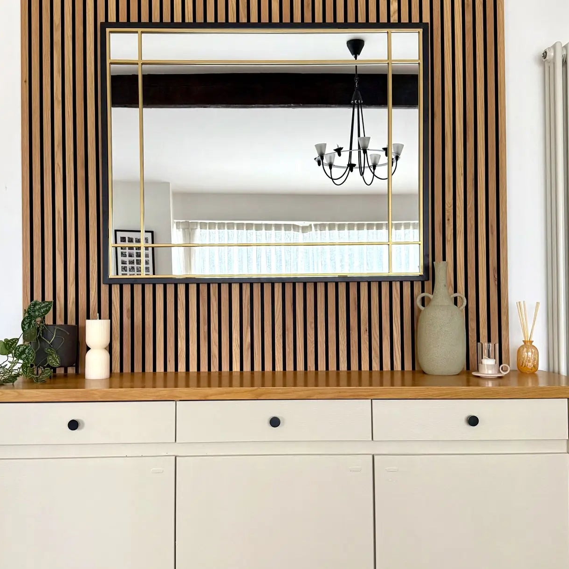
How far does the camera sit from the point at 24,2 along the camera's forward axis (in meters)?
2.27

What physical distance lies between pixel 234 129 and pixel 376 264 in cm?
75

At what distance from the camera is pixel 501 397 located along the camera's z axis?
1.96 m

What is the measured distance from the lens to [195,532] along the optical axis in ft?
6.28

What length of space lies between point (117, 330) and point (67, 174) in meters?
0.63

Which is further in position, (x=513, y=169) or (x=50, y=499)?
(x=513, y=169)

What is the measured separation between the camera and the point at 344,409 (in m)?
1.94

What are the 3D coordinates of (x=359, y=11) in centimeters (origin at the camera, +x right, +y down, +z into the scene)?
(29, -107, 233)

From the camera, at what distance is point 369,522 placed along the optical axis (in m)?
1.93

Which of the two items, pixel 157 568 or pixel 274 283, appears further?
pixel 274 283

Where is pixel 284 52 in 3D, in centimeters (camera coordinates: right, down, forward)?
(0, -89, 227)

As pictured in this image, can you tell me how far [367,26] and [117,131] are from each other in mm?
1040

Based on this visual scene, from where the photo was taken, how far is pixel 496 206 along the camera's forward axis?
93.2 inches

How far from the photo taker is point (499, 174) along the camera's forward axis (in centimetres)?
236

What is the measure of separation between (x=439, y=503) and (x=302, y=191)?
118cm

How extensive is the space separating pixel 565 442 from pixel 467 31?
1.56 metres

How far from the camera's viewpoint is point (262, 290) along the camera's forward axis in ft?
7.65

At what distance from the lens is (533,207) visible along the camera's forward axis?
240cm

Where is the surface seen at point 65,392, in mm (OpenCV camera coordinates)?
(-694, 340, 1893)

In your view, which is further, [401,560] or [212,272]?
[212,272]

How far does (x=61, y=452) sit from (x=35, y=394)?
0.20 metres
